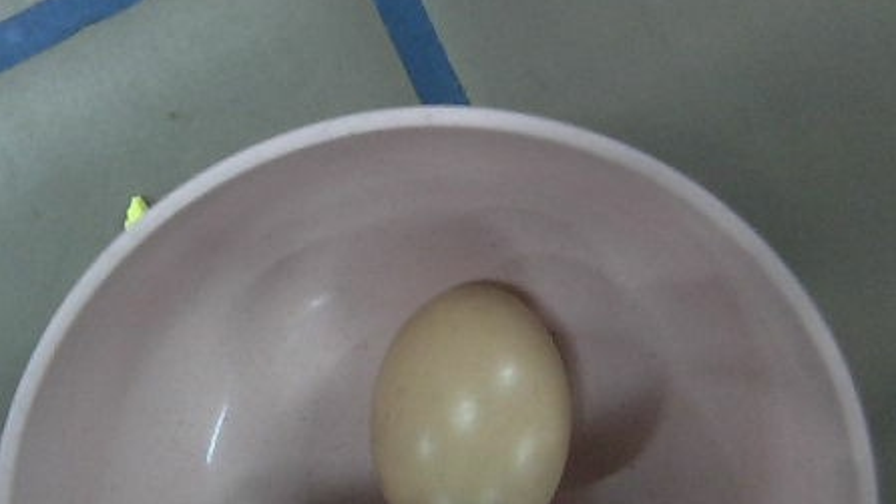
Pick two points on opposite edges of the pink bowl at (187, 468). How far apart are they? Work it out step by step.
Real size ≈ 14.9 cm
Opposite edges: (5, 434), (866, 434)
Apparent size = 866 - 5 = 861 px
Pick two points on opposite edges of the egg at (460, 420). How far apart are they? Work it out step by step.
Real size ≈ 4.1 cm
Opposite edges: (372, 420), (569, 420)
Apparent size = 569 - 372 = 197 px
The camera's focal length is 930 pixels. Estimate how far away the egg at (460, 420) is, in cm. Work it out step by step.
Distance from the camera = focal length × real size / apparent size = 930 × 4.1 / 197 = 19.4 cm
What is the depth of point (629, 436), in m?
0.20
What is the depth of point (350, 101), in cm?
21.2
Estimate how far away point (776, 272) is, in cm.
15.8
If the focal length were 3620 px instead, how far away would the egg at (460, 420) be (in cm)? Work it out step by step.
Distance from the camera = focal length × real size / apparent size = 3620 × 4.1 / 197 = 75.3 cm
